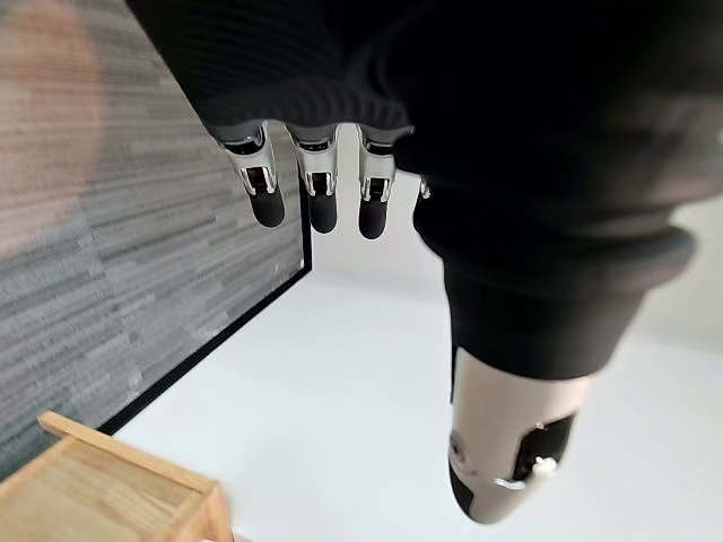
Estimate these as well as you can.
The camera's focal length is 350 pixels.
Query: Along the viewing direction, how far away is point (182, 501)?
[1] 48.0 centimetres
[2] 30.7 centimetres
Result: [1] 48.0 centimetres
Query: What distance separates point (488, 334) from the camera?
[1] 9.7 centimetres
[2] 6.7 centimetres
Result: [2] 6.7 centimetres
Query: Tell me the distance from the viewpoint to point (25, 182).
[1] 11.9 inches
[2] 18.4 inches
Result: [2] 18.4 inches
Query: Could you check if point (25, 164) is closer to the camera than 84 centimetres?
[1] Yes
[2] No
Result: [1] Yes
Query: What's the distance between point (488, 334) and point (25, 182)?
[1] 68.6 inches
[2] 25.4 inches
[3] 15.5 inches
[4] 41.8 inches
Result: [2] 25.4 inches
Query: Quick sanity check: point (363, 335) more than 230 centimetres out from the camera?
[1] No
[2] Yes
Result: [1] No
